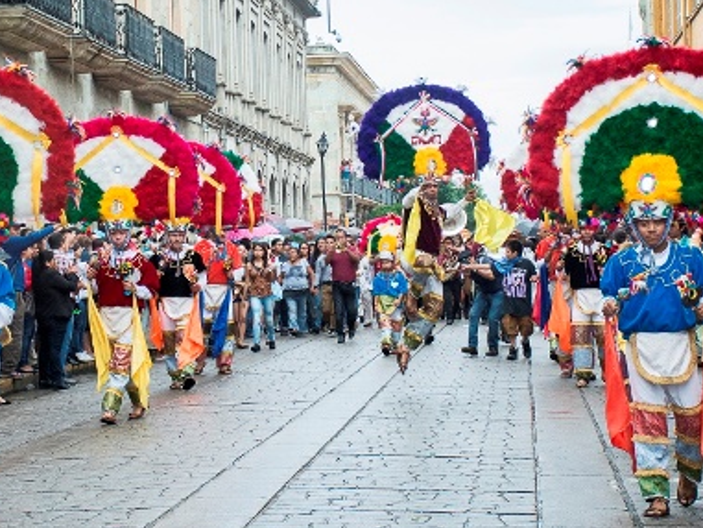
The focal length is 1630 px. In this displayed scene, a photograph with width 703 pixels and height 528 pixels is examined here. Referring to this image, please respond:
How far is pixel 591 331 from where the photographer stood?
17513mm

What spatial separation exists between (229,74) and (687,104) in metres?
35.6

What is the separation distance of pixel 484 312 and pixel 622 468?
39.1 ft

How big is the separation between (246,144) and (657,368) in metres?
38.8

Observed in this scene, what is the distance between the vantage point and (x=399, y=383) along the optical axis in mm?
17612

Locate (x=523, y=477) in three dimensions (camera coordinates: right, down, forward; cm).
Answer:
(110, 137, 1050)

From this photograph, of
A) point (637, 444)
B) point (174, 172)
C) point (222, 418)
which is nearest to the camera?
point (637, 444)

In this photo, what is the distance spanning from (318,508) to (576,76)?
3437 millimetres

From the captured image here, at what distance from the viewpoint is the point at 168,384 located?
18.3m

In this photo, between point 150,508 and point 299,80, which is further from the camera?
point 299,80

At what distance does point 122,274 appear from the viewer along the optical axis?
572 inches

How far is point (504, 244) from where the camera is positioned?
21.4 meters

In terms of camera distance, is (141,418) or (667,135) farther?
(141,418)

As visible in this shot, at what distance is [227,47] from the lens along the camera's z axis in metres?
45.3

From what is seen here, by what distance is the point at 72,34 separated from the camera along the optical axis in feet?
88.9

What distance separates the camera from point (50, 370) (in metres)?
18.5

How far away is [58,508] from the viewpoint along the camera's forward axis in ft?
31.4

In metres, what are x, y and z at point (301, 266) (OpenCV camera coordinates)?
(-0.90, 0.05, 29.53)

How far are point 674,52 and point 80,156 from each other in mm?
8095

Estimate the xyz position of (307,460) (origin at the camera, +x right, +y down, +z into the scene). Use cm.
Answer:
(-31, 136, 1127)

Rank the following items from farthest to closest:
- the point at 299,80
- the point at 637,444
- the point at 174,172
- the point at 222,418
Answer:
the point at 299,80 → the point at 174,172 → the point at 222,418 → the point at 637,444

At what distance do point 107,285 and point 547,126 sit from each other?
17.3 feet

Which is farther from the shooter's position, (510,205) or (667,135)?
(510,205)
